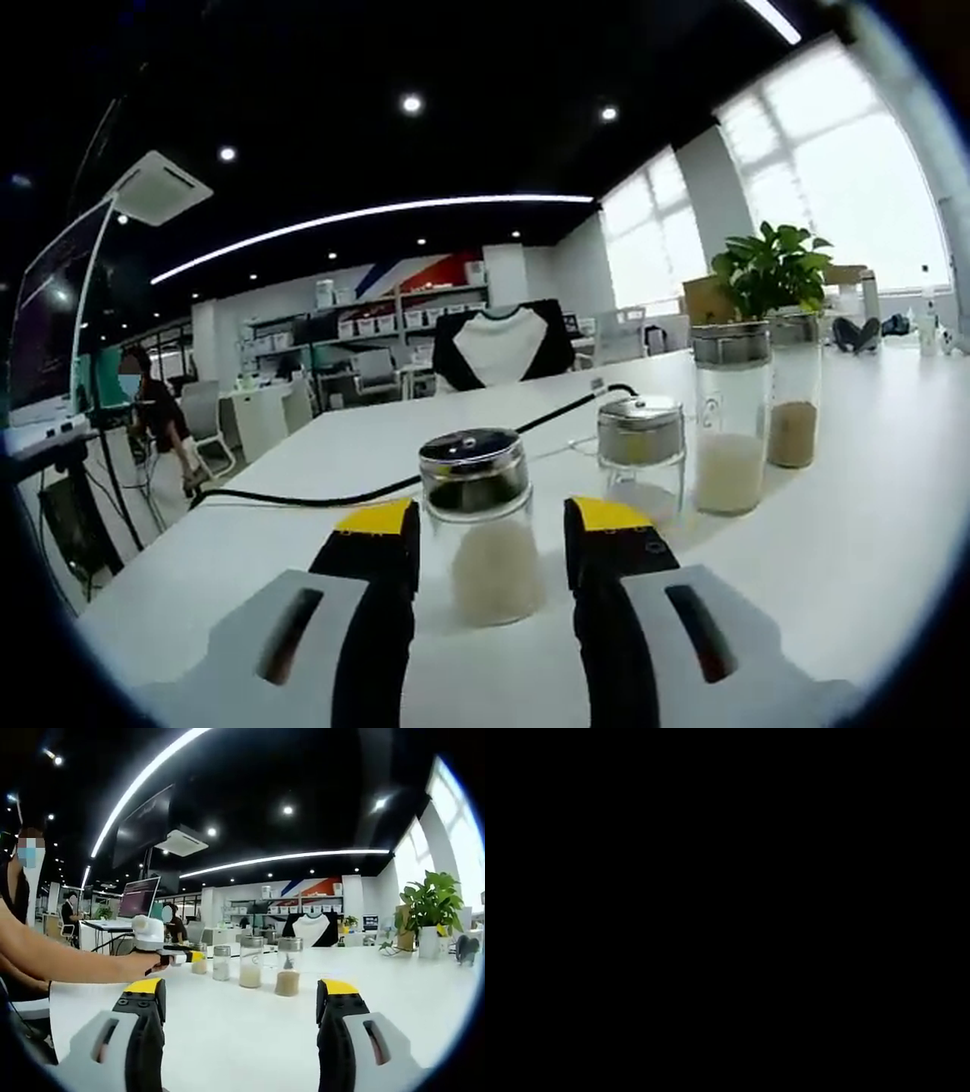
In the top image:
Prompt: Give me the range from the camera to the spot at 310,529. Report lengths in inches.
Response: Maybe 8.2 in.

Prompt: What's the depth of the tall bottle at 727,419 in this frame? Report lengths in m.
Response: The tall bottle at 727,419 sits about 0.146 m away.

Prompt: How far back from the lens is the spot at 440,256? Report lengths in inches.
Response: Maybe 202.6 in.

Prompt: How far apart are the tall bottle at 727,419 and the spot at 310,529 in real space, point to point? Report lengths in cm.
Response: I'd say 31.7 cm.

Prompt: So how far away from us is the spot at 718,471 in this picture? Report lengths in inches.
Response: About 6.0 in.

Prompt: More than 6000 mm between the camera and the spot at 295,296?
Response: no

